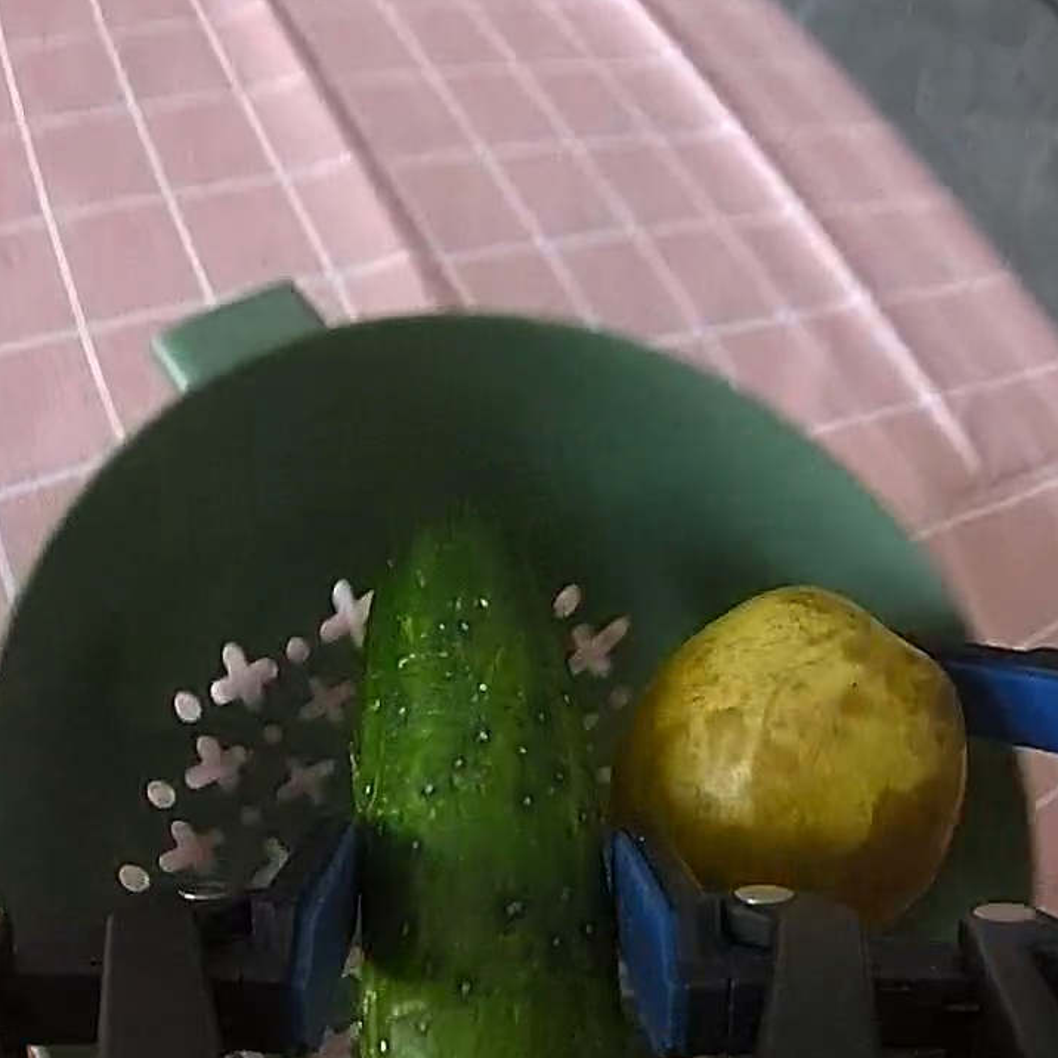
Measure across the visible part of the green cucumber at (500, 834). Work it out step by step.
Physical span ~ 3.2 cm
Edges: (362, 837), (600, 832)
Apparent span = sqrt((600 - 362)**2 + (837 - 832)**2) = 238 px
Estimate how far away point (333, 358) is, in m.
0.204
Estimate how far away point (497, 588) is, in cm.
16.4
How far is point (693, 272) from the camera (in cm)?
36.3
